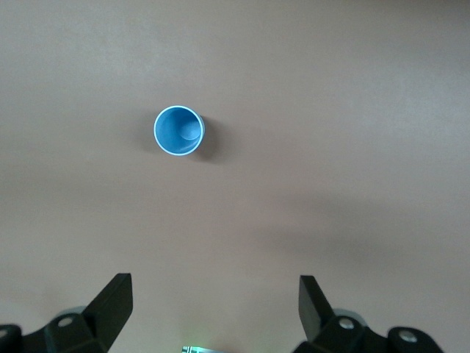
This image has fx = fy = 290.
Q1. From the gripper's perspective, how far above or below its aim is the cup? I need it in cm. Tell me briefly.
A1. Should be 10.9 centimeters up.

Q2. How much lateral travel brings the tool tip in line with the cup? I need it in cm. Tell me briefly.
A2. Approximately 9.6 centimeters left.

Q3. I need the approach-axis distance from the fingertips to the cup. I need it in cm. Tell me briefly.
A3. About 39.6 centimeters, forward only.

